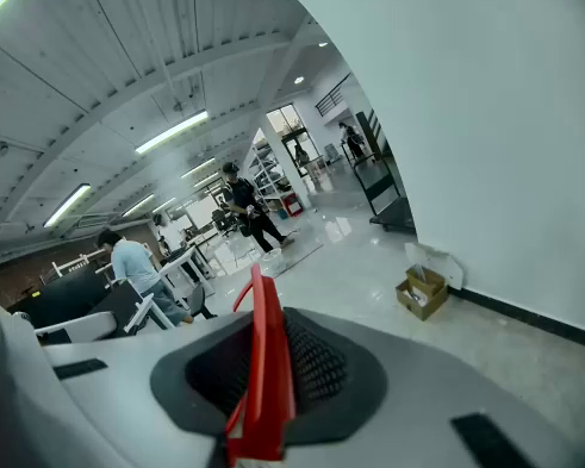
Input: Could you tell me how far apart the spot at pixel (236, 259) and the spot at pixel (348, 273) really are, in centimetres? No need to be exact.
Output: ~265cm
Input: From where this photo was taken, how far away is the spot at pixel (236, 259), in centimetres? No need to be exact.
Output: Around 377cm.
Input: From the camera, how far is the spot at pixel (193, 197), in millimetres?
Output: The depth is 4681mm.
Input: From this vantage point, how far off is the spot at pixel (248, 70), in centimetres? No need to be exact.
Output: 232cm, roughly.
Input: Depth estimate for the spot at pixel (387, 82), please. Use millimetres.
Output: It's 668mm away.
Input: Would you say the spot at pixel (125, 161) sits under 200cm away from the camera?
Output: no
